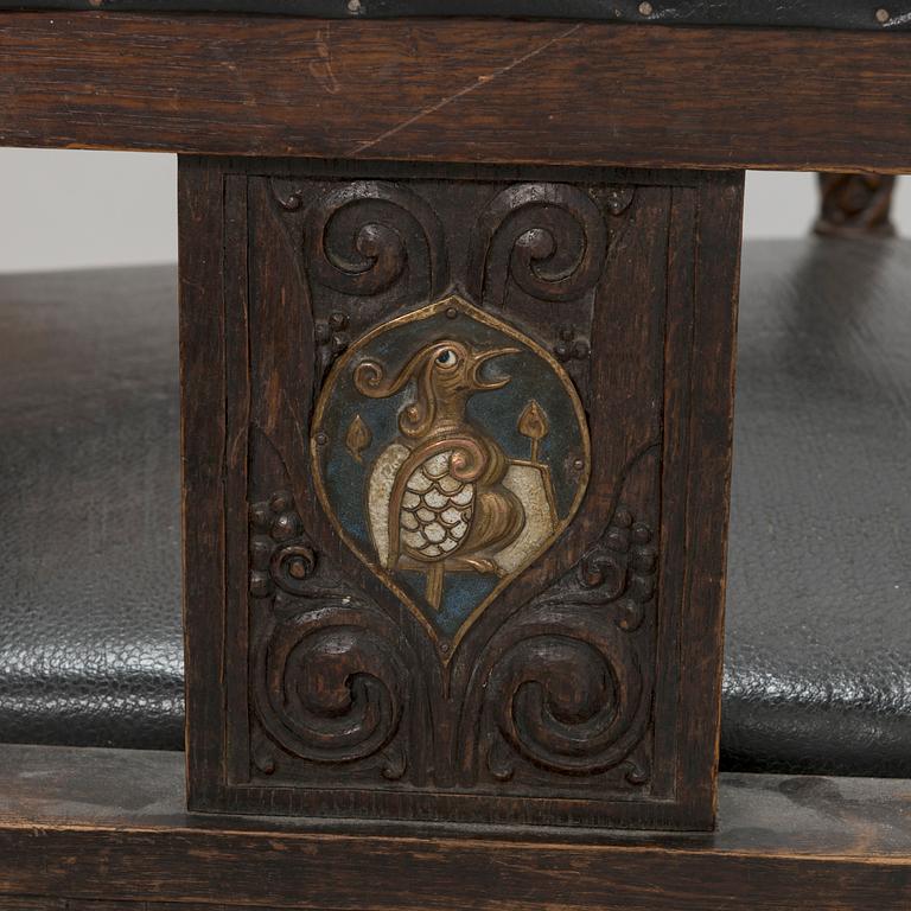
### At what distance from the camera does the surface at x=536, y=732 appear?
Approx. 86cm

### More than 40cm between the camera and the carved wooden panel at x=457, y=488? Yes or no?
Yes

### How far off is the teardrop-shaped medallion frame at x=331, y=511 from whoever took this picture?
Approx. 85cm

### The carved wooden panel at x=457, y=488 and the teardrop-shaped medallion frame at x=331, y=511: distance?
Approx. 4cm

